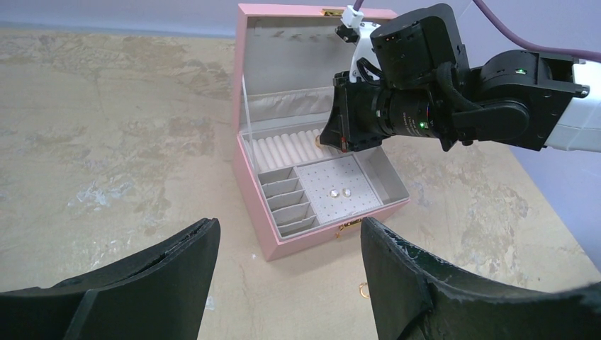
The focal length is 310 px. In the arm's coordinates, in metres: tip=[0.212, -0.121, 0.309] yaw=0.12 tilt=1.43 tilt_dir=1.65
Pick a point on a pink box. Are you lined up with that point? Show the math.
Pink box: at (293, 53)
Going straight down, the gripper lands at: (231, 318)
Error right in the image ~ 0.022 m
Error up in the image ~ 0.291 m
Image right, in the arm's axes = (cos(yaw), sin(yaw)) = (cos(0.12), sin(0.12)) = (0.993, 0.120)
Image up, in the arm's axes = (-sin(yaw), cos(yaw)) = (-0.120, 0.993)
Move = error right * image right + error up * image up = 0.022 * (0.993, 0.120) + 0.291 * (-0.120, 0.993) = (-0.013, 0.292) m
Goal = tip + move = (0.212, -0.121) + (-0.013, 0.292) = (0.199, 0.171) m
Length of the move = sqrt((-0.013)**2 + 0.292**2) = 0.292 m
Lined up (within 0.02 m)? 0.292 >= 0.02, so no
